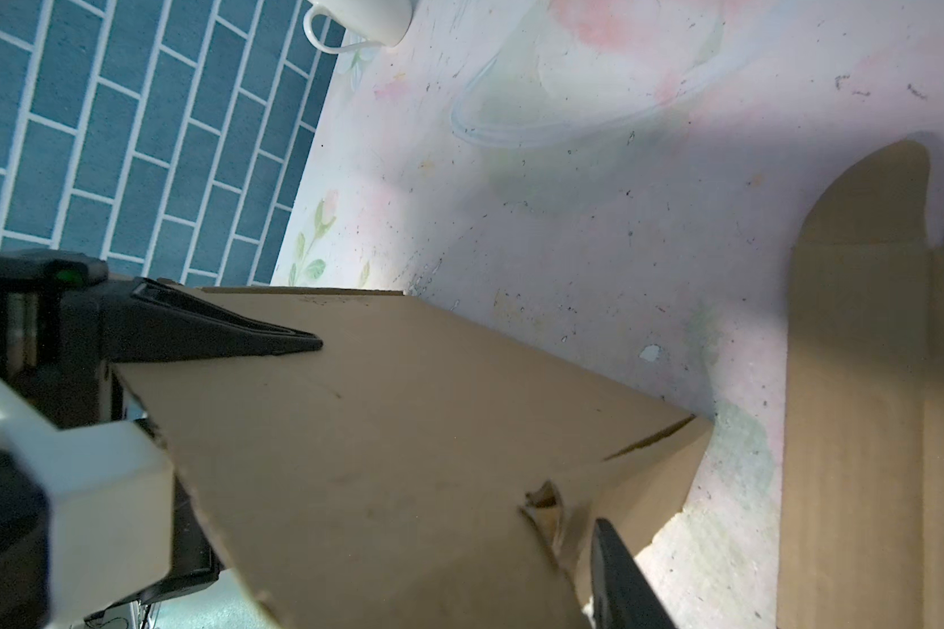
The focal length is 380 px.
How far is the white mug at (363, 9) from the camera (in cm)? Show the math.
Physical span ≈ 10.8 cm
Opposite edges: (309, 9), (412, 9)
Apparent span = 412 - 309 = 103 px
Depth = focal length × physical span / apparent span = 380 × 10.8 / 103 = 39.8 cm
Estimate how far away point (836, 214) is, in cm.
18.4
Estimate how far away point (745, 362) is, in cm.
20.5
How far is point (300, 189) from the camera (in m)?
0.573
